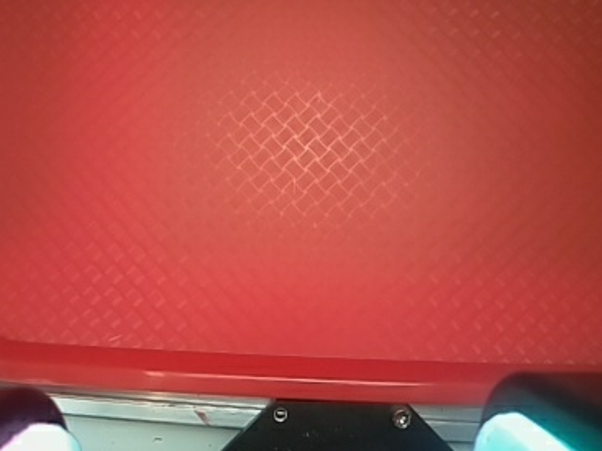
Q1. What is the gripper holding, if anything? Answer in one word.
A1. Nothing

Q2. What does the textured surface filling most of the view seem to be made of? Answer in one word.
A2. Plastic

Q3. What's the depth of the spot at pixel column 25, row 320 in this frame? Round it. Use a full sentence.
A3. The spot at pixel column 25, row 320 sits 0.27 metres from the camera.

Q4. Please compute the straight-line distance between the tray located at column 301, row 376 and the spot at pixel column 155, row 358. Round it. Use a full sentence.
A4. The tray located at column 301, row 376 and the spot at pixel column 155, row 358 sit about 0.08 metres from each other.

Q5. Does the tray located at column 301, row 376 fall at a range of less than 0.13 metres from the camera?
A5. no

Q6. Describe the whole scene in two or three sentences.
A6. A red surface with a woven-looking texture fills most of the view, with light reflecting off its middle and a smooth raised rim along its lower side. Below the rim is a pale surface, along with a black part of the gripper that has two screws. Dark, blurry gripper fingers with bright, pale tips show in the two bottom corners.

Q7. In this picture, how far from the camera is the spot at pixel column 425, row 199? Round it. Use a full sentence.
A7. The distance from the camera to the spot at pixel column 425, row 199 is 0.29 metres.

